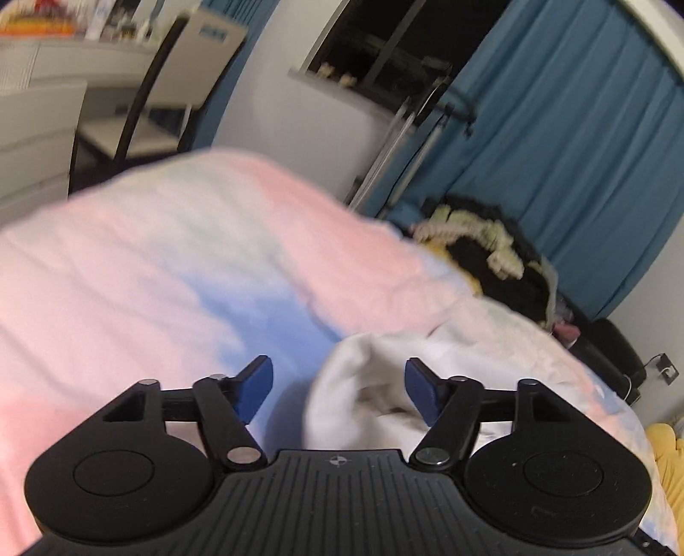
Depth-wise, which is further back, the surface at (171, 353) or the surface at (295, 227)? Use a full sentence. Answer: Of the surface at (171, 353) and the surface at (295, 227), the one sitting further away is the surface at (295, 227).
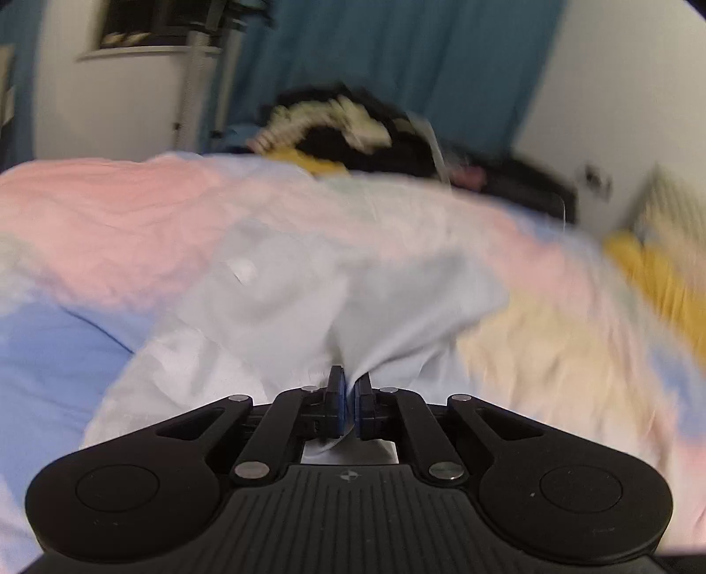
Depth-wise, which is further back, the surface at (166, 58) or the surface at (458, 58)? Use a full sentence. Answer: Of the surface at (166, 58) and the surface at (458, 58), the one sitting further away is the surface at (458, 58).
